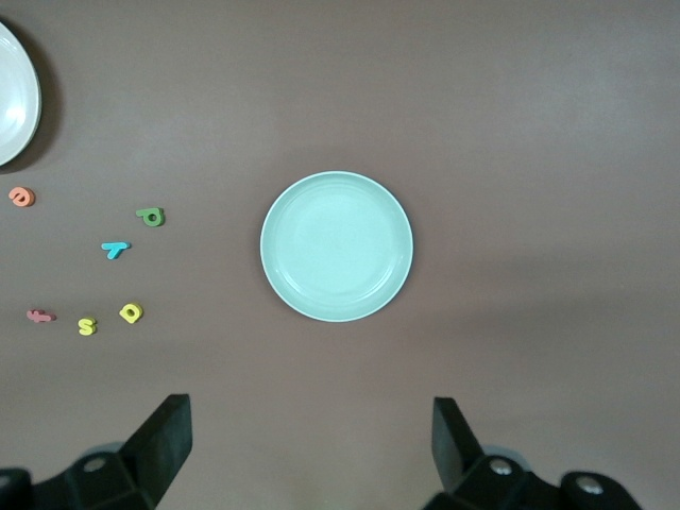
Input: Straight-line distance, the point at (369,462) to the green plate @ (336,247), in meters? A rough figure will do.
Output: About 0.33 meters
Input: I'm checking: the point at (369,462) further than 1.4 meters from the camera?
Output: No
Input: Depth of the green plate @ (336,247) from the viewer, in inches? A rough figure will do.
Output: About 22 inches
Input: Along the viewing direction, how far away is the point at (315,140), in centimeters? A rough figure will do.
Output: About 53 centimeters
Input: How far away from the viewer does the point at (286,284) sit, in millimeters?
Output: About 559 millimeters
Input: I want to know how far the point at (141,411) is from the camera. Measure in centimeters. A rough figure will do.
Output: About 61 centimeters
